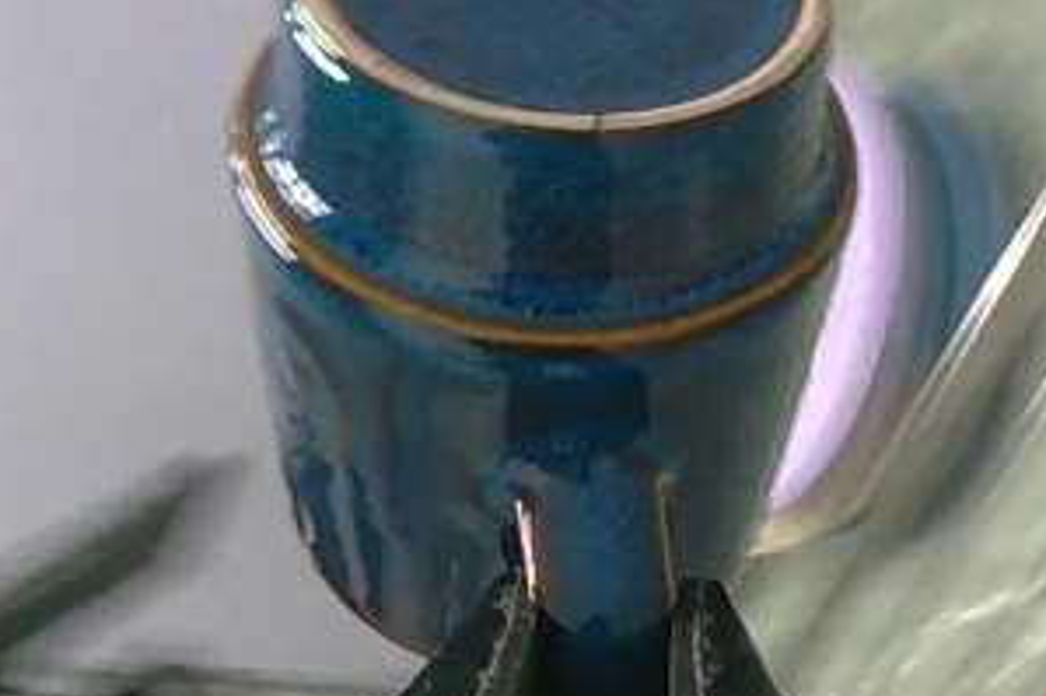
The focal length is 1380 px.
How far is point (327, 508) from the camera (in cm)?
15.0
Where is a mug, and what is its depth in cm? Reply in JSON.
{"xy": [543, 176], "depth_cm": 11.7}
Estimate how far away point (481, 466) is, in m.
0.135
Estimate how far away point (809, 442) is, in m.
0.524
